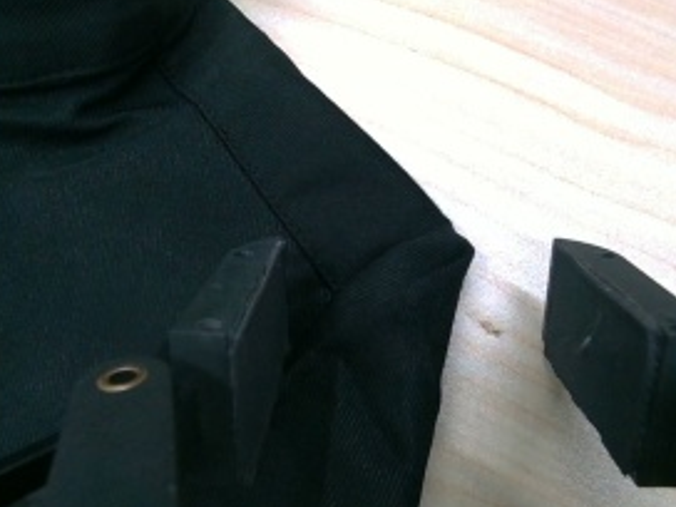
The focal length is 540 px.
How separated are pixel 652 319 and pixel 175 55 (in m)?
0.114

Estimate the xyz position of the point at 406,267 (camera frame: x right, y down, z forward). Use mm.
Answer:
(12, 2, 95)

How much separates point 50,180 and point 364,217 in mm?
63

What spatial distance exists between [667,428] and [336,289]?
0.054 m

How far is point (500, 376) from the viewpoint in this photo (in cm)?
10.6

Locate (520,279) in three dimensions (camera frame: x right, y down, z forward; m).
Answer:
(0.039, 0.006, 0.113)

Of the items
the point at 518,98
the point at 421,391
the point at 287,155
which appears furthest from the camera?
the point at 518,98

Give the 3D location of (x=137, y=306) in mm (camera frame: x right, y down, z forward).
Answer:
(-35, 9, 98)

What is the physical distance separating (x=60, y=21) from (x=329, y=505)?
0.100 meters

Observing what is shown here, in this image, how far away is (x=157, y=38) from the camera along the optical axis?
122mm

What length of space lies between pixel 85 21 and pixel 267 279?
0.066m

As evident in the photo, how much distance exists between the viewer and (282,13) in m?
0.147

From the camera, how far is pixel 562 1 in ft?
0.463

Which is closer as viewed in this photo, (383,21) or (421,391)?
(421,391)

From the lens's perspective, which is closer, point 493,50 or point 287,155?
point 287,155

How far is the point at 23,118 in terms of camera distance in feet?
0.373

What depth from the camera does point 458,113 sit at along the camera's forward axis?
0.130 metres

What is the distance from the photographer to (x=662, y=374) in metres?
0.064

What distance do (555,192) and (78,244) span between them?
0.100 m

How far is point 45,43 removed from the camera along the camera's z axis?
108 mm

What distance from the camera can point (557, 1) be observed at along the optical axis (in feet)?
0.464

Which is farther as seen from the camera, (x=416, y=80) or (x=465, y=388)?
(x=416, y=80)

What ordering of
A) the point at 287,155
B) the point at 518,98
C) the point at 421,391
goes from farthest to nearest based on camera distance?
the point at 518,98, the point at 287,155, the point at 421,391
